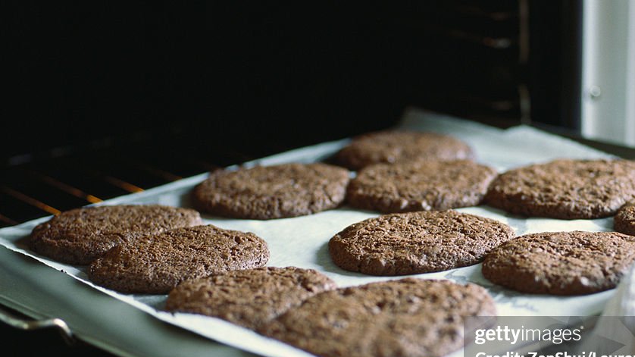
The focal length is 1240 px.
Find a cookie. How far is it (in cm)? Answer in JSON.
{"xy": [383, 323], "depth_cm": 49.6}
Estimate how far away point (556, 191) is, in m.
0.640
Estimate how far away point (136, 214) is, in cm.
64.7
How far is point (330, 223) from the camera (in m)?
0.649
